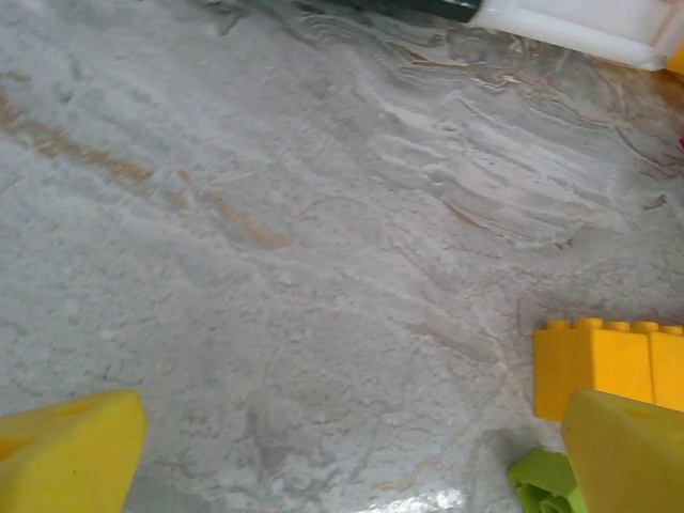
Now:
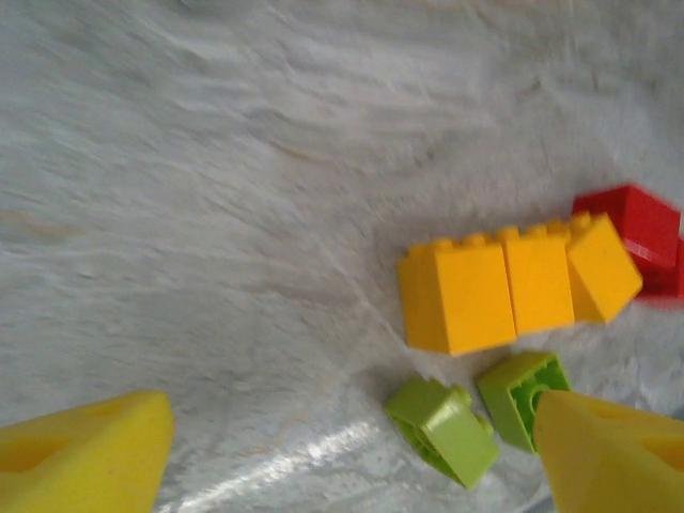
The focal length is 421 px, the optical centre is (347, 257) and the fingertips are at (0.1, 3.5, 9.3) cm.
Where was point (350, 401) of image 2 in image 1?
[479, 458]
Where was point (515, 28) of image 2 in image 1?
[647, 148]
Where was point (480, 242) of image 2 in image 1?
[625, 327]
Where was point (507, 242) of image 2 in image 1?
[651, 332]
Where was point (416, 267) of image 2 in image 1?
[557, 340]
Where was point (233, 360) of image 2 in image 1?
[387, 391]
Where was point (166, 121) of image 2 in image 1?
[368, 167]
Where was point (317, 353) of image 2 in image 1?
[457, 402]
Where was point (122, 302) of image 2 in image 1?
[307, 314]
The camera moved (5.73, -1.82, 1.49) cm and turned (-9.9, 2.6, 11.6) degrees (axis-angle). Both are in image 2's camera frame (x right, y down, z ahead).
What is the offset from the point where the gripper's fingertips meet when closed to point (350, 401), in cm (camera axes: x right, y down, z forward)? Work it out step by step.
In image 1: (479, 458)
Lens distortion: small
With the camera's turn undone = (479, 458) rotated by (9.9, -2.6, -11.6) degrees = (479, 347)
Shift in x = 479 − 350 = 129 px
Pixels from centre = 479 − 347 = 132 px
Depth = (focal length × move right − pixels from centre × move ahead) / shift = (421 × 5.73 − 132 × 1.49) / 129 = (2412.33 − 196.68) / 129 = 2215.65 / 129 = 17.2 cm
Right of the camera = (x − centre x) × depth / focal length = (350 − 347) × 17.2 / 421 = 0.1 cm
Down from the camera = (y − centre y) × depth / focal length = (401 − 257) × 17.2 / 421 = 5.9 cm
From the fingertips = (right, down, depth) − fingertips = (0.1, 5.9, 17.2) − (0.1, 3.5, 9.3) = (0.0, 2.4, 7.9) cm
Between the fingers? no
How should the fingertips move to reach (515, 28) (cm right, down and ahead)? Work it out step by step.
In image 1: (647, 148)
Lens distortion: small
With the camera's turn undone = (647, 148) rotated by (9.9, -2.6, -11.6) degrees = (604, 10)
Shift in x = 604 − 515 = 89 px
Pixels from centre = 604 − 347 = 257 px
Depth = (focal length × move right − pixels from centre × move ahead) / shift = (421 × 5.73 − 257 × 1.49) / 89 = (2412.33 − 382.93) / 89 = 2029.4 / 89 = 22.8 cm
Right of the camera ≈ 9.3 cm
Down from the camera ≈ -12.6 cm
From the fingertips = (right, down, depth) − fingertips = (9.3, -12.6, 22.8) − (0.1, 3.5, 9.3) = (9.2, -16.1, 13.5) cm
Between the fingers? no
